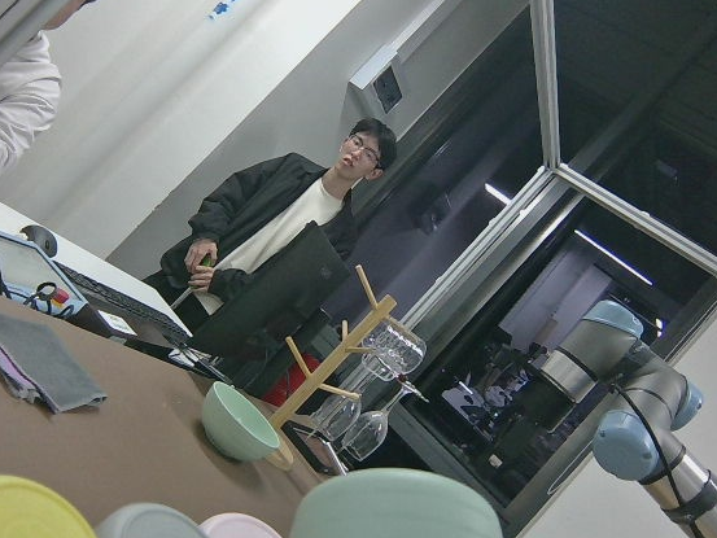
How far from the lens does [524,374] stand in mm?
977

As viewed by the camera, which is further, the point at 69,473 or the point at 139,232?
the point at 139,232

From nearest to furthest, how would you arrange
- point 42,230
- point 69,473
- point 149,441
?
point 69,473
point 149,441
point 42,230

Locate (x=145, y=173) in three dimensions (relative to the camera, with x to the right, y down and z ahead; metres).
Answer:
(-0.895, -0.404, 2.521)

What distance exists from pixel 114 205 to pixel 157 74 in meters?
0.592

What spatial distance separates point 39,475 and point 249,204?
164.9cm

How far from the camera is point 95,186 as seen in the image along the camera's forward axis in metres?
2.546

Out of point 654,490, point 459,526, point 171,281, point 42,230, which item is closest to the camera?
point 459,526

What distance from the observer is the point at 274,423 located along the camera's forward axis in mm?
1055

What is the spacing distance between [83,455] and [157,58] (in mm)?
2385

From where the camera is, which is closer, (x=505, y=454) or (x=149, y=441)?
(x=149, y=441)

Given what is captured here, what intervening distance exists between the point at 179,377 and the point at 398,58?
2251mm

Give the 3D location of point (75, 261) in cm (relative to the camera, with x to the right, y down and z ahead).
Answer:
(-68.5, -1.9, 145.2)

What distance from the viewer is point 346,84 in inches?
111.16

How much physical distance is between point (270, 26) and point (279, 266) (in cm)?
184.2

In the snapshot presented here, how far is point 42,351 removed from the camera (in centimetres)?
64.6

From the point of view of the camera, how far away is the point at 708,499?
0.762 m

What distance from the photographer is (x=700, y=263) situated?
1358mm

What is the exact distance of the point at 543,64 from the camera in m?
1.200

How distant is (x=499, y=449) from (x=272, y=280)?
49.7cm

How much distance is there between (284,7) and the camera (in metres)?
2.608

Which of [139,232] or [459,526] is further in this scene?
[139,232]

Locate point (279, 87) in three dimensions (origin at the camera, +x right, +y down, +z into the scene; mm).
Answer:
(-334, -766, 2533)
